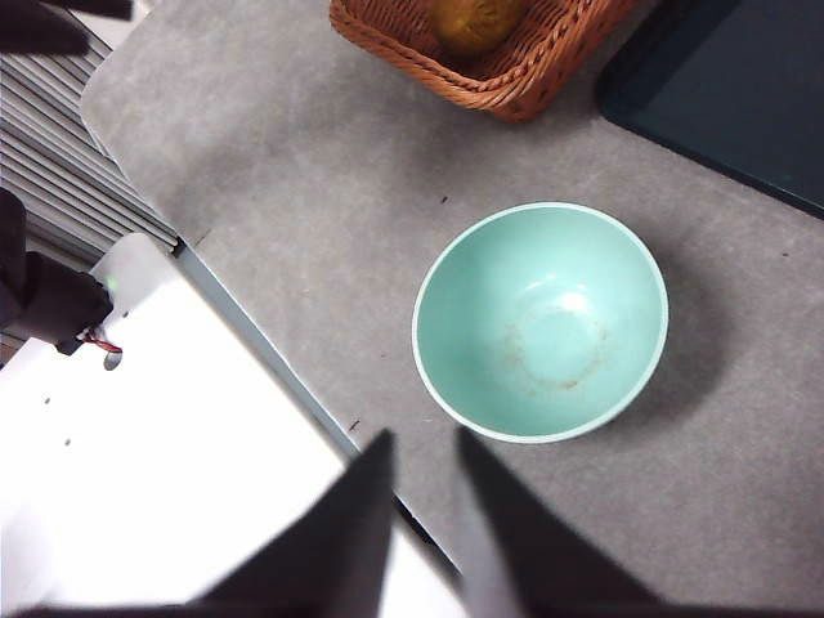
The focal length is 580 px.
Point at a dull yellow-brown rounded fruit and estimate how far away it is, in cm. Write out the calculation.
Position in the image: (475, 19)
Edges: (431, 28), (514, 28)
Size in pixels = 514 - 431 = 83 px
Actual size: about 5.5 cm
Distance from the camera = focal length * actual size / size in pixels = 580 * 5.5 / 83 = 38.4 cm
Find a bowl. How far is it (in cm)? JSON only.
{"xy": [541, 322], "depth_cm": 32.6}
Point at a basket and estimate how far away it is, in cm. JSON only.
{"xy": [515, 71], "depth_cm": 32.1}
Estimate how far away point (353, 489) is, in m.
0.09
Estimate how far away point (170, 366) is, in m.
0.43
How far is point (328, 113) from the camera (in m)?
0.47
